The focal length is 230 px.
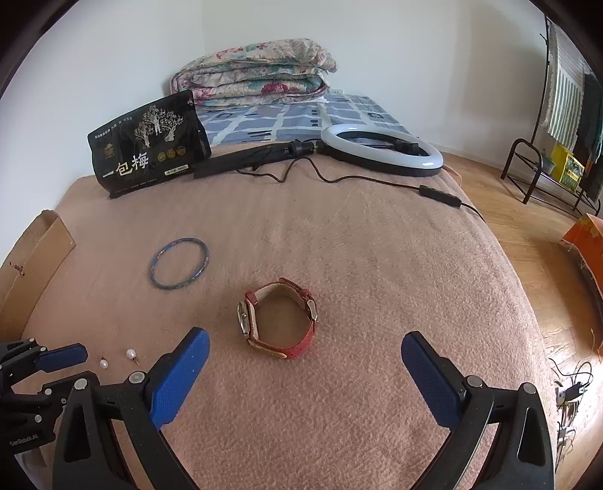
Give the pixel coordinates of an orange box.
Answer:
(584, 241)

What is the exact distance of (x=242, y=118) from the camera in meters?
0.662

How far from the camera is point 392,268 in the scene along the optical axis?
20.6cm

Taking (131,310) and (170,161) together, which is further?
(170,161)

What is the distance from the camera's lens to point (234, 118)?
0.667 m

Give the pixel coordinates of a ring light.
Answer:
(381, 153)

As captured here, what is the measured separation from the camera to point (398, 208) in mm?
273

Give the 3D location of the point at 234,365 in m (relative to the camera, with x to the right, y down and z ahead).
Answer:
(-0.049, 0.074, 0.150)

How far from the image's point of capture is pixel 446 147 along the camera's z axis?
1.296 metres

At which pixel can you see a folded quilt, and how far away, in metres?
[256, 75], 0.739 metres

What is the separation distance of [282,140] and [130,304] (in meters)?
0.455

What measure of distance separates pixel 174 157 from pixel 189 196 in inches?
4.00

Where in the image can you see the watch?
(279, 320)

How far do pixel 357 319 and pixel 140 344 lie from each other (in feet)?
0.609

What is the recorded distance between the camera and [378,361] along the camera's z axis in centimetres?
15.0

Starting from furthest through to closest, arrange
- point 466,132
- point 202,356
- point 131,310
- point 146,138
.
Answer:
point 466,132 > point 146,138 > point 131,310 > point 202,356

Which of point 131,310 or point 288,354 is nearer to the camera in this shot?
point 288,354

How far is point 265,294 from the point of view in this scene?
180 mm

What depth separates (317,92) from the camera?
81.1 cm

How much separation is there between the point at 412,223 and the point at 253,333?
0.214 m

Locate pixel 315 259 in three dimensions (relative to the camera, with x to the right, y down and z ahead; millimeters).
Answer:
(11, -2, 215)
